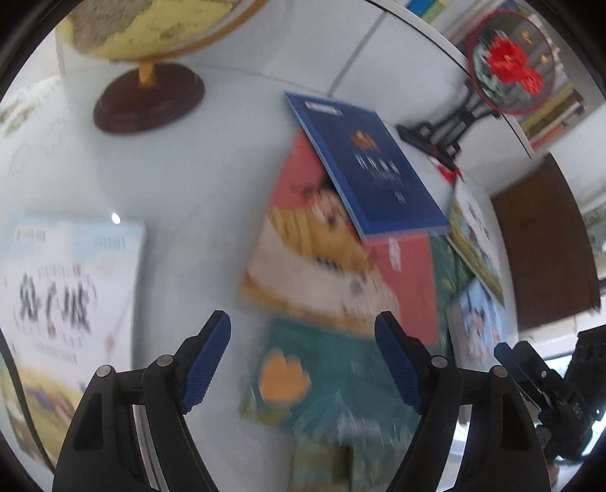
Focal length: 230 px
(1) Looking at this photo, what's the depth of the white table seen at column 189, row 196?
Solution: 15.9 cm.
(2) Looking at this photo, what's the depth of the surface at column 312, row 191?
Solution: 18.2 cm.
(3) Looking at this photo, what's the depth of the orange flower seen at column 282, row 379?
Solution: 11.8 cm.
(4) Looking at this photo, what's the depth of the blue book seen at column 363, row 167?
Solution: 22.3 cm.
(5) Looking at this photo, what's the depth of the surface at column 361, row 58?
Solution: 22.5 cm.
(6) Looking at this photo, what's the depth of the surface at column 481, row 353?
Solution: 21.3 cm.
